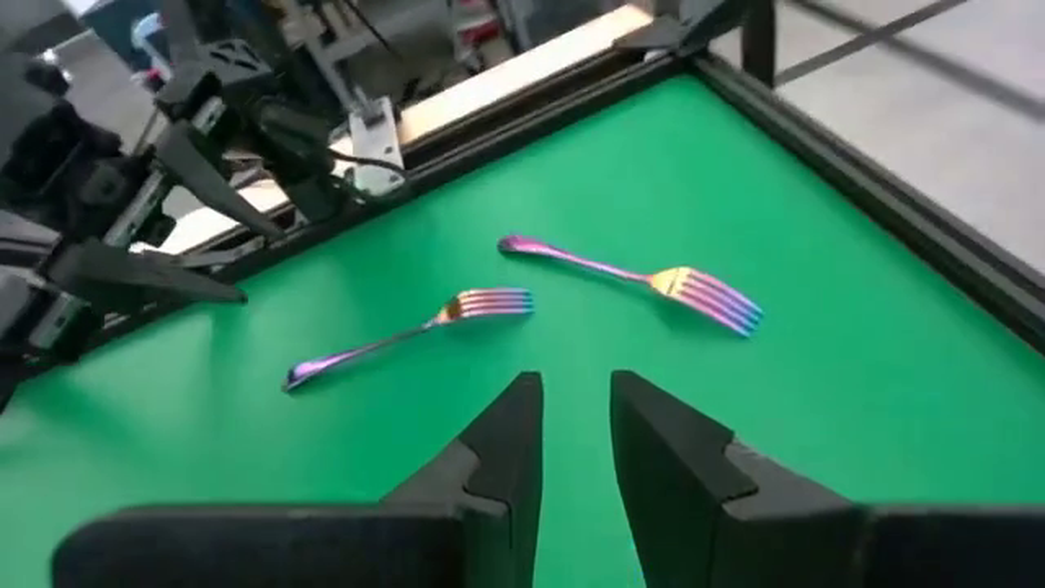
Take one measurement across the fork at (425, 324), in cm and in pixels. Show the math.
Real size ≈ 18.5 cm
Opposite edges: (291, 368), (528, 292)
Size in pixels = √((528 − 291)² + (368 − 292)²) = 249 px
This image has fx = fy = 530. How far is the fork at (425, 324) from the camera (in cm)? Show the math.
Distance from the camera = focal length × real size / size in pixels = 530 × 18.5 / 249 = 39.4 cm
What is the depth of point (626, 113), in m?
0.487
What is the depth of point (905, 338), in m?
0.280
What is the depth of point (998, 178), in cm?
116.7
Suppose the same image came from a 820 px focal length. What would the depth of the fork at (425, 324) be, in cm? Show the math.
Distance from the camera = focal length × real size / size in pixels = 820 × 18.5 / 249 = 60.9 cm
